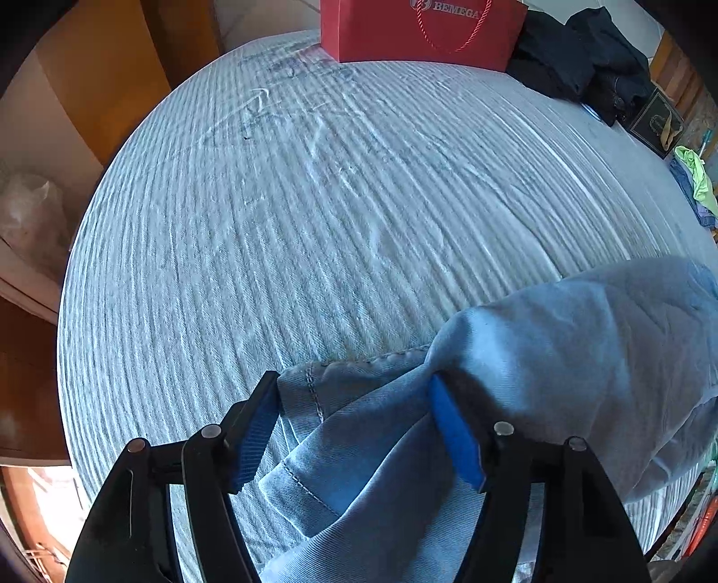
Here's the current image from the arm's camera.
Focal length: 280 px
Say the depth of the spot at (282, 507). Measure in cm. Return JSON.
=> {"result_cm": 9.7}
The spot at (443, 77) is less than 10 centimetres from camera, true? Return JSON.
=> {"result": false}
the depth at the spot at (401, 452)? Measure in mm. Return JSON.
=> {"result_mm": 98}
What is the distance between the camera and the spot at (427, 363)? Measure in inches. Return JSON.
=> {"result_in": 4.6}
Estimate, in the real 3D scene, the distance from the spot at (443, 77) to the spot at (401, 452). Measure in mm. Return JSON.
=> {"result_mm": 365}
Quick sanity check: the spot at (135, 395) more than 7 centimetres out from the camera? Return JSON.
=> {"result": true}
